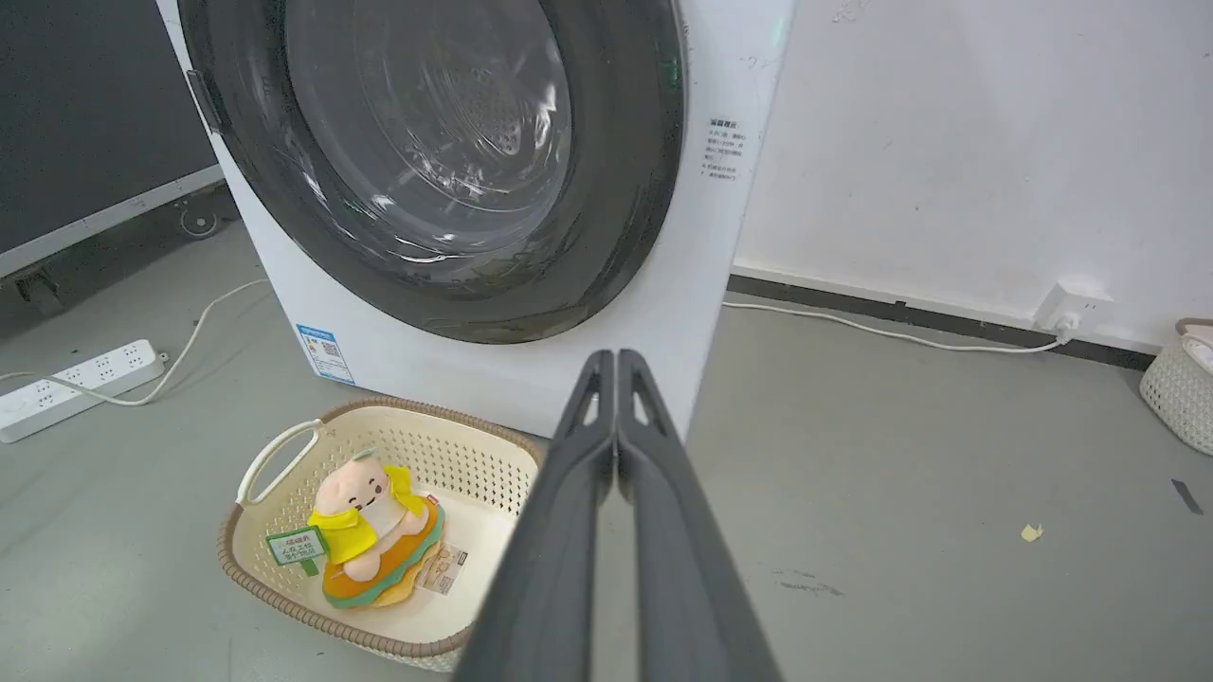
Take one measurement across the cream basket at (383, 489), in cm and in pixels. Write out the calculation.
Actual size ≈ 24.5 cm
Endpoints: (324, 631), (419, 404)
Size in pixels = √((419 - 324)² + (631 - 404)²) = 246 px
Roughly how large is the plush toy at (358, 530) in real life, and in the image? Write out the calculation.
Actual size ≈ 13.7 cm
Endpoints: (315, 501), (419, 570)
Size in pixels = √((419 - 315)² + (570 - 501)²) = 125 px
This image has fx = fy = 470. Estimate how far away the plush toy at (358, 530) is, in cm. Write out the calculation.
Distance = focal length · actual size / size in pixels = 470 · 13.7 / 125 = 51.5 cm
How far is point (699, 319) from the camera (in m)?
0.48
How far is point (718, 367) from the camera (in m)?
0.87
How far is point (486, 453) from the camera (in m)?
0.57
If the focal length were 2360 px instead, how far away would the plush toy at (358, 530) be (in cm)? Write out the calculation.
Distance = focal length · actual size / size in pixels = 2360 · 13.7 / 125 = 258.7 cm
